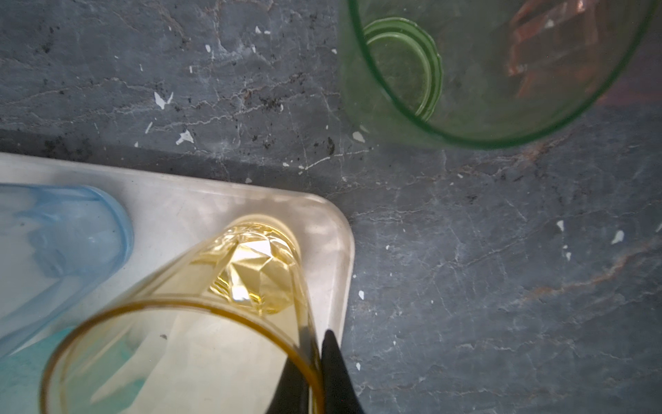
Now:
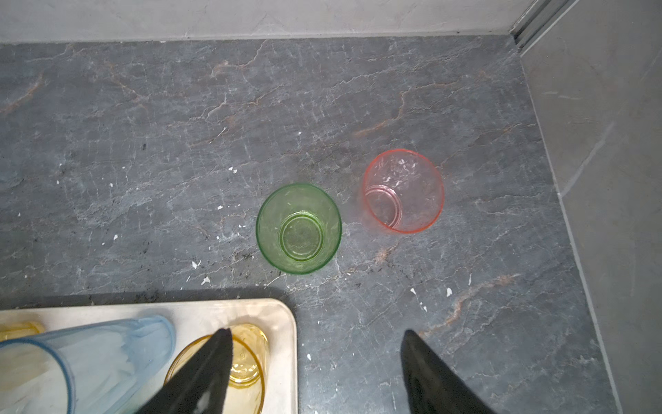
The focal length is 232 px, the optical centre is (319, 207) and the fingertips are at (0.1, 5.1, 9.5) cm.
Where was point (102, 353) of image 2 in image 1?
out of view
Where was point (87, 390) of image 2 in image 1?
out of view
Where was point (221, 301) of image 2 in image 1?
[216, 181]
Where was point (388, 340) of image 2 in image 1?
[491, 291]
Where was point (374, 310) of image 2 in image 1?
[485, 244]
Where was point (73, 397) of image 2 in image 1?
out of view
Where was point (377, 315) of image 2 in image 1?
[488, 253]
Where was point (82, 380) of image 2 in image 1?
out of view
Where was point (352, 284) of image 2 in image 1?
[462, 195]
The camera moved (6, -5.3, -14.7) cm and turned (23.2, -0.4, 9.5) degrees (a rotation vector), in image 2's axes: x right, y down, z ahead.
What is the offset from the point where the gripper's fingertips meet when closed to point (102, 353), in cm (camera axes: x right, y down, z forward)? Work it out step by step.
In image 1: out of view, so can't triangulate
Depth ≈ 17.6 cm
Right of the camera ≈ -16.4 cm
Down from the camera ≈ 10.3 cm
Offset = (right, down, depth) − fingertips = (-16.4, 10.3, 17.6) − (0.1, 5.1, 9.5) = (-16.5, 5.2, 8.1) cm
If I closed now, would that point be between the fingertips? no
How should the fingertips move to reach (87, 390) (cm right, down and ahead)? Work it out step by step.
In image 1: out of view, so can't triangulate
Depth ≈ 15.5 cm
Right of the camera ≈ -15.5 cm
Down from the camera ≈ 11.4 cm
Offset = (right, down, depth) − fingertips = (-15.5, 11.4, 15.5) − (0.1, 5.1, 9.5) = (-15.6, 6.3, 6.0) cm
If I closed now, would that point be between the fingertips? no
